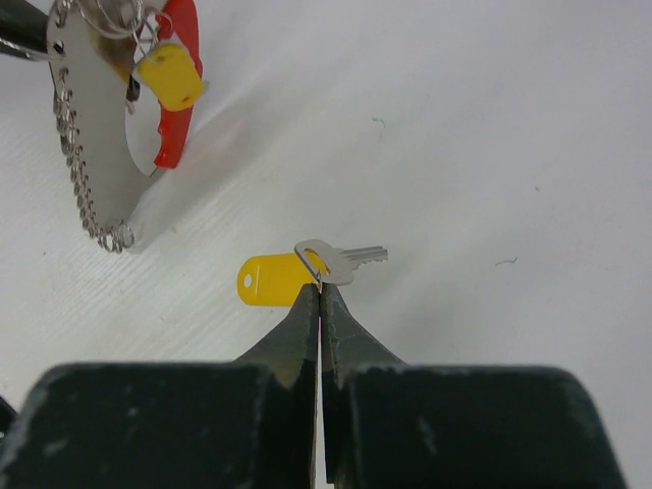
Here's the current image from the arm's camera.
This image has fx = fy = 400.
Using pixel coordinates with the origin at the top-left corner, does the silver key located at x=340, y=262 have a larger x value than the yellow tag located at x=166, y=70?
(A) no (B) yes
(B) yes
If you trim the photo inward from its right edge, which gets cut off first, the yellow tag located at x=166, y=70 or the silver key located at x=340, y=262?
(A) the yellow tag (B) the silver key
(B) the silver key
